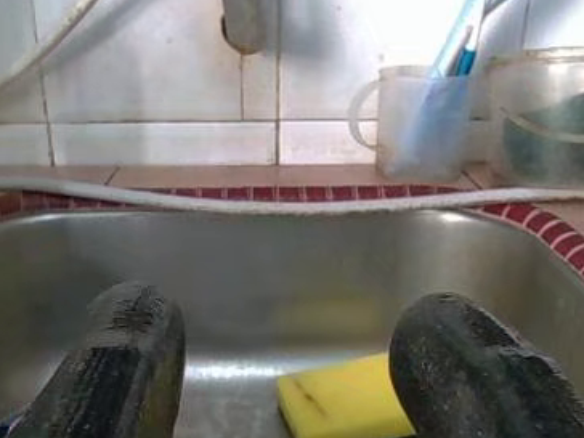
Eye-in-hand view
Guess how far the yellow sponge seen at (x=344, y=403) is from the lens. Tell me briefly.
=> Approximately 451 mm.
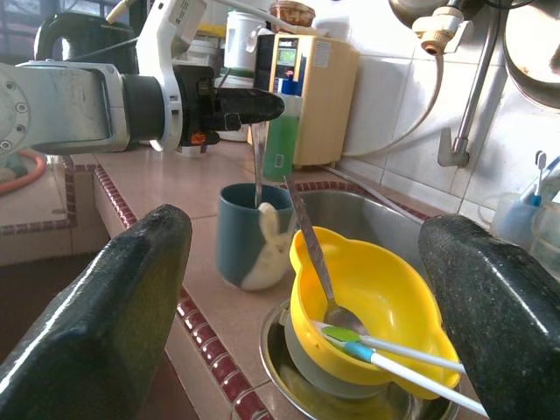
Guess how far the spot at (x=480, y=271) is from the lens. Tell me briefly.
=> Approximately 71 mm.
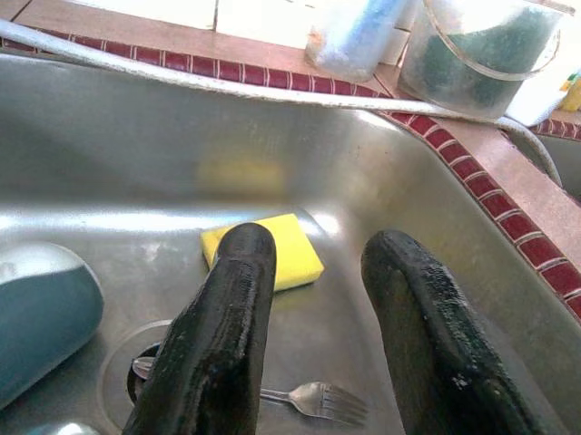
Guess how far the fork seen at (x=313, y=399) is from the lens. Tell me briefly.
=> Approximately 267 mm.
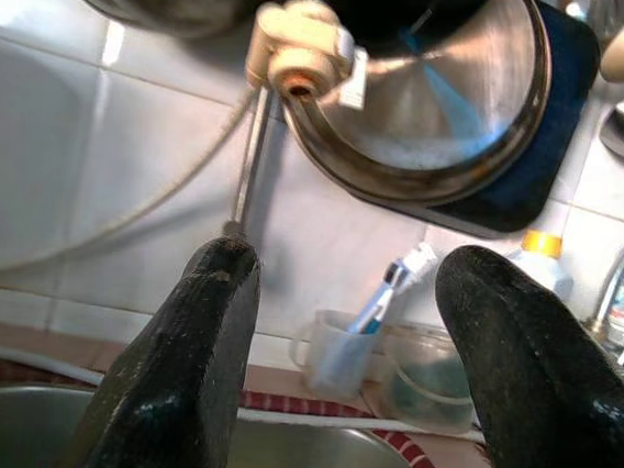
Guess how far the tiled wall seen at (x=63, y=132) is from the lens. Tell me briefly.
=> Approximately 432 mm.
